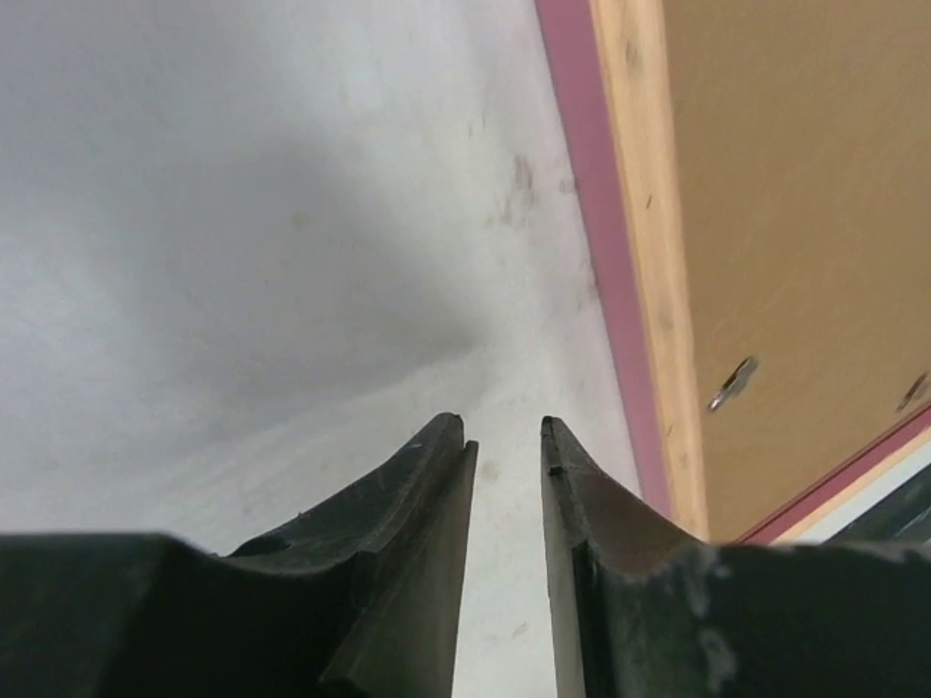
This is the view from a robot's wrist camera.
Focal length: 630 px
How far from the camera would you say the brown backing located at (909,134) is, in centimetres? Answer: About 19.7 centimeters
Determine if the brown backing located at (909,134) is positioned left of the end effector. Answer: No
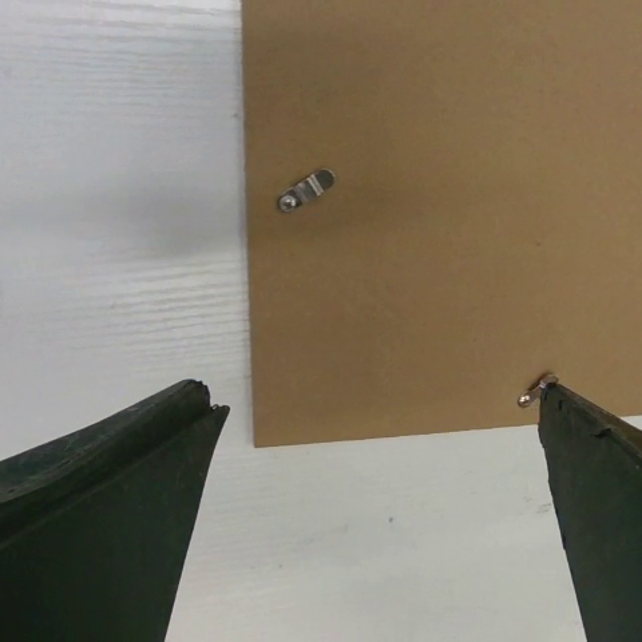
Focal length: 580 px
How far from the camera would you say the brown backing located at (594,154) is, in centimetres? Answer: About 23.9 centimeters
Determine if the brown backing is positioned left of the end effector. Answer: No
